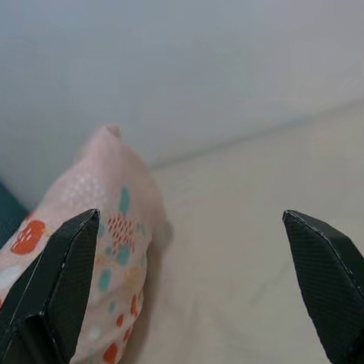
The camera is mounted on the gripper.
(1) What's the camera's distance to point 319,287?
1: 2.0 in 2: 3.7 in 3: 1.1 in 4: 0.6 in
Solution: 2: 3.7 in
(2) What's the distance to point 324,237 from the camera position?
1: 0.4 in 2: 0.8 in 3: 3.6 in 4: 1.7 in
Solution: 3: 3.6 in
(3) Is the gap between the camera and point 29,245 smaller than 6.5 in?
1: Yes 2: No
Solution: 2: No
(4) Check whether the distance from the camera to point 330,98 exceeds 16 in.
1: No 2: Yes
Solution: 2: Yes
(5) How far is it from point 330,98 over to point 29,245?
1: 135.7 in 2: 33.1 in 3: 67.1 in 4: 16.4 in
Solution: 2: 33.1 in
